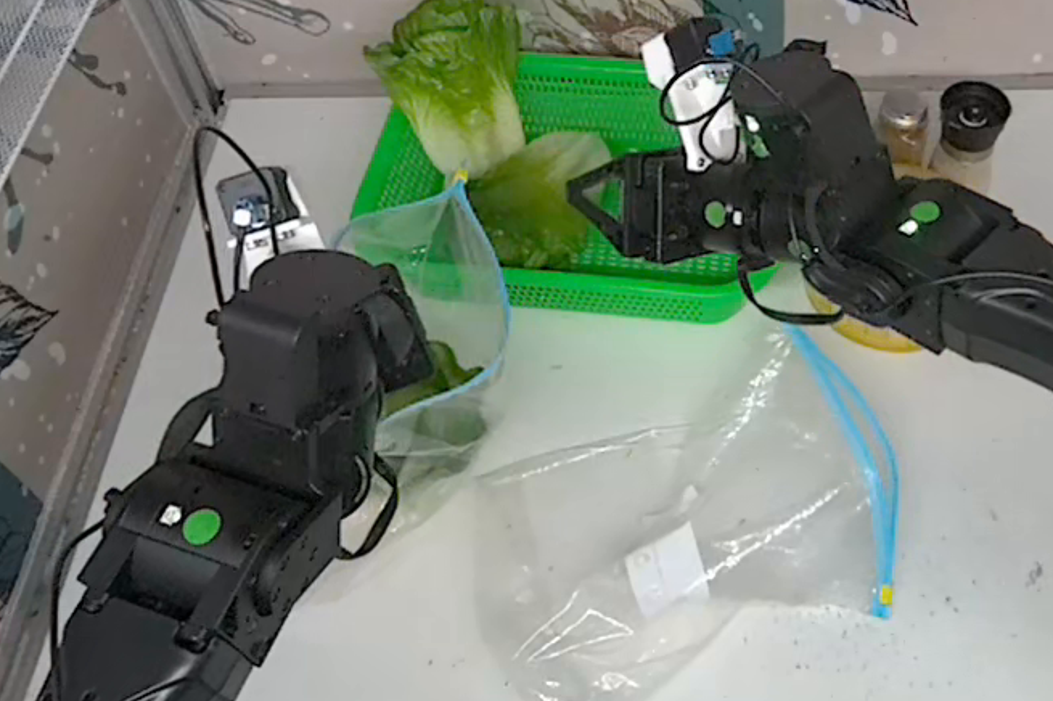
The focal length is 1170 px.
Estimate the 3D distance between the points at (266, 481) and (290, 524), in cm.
3.8
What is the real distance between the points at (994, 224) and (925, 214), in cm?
3.6
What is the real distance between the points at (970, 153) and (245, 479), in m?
0.724
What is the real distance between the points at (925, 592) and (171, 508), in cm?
58.7
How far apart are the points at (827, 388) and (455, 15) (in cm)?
49.7
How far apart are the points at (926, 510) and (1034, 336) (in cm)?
41.8
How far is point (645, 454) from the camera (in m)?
0.967
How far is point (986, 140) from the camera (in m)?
1.063
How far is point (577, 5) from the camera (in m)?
1.221
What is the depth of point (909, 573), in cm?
90.4
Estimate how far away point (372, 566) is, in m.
0.899
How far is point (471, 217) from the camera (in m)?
0.787
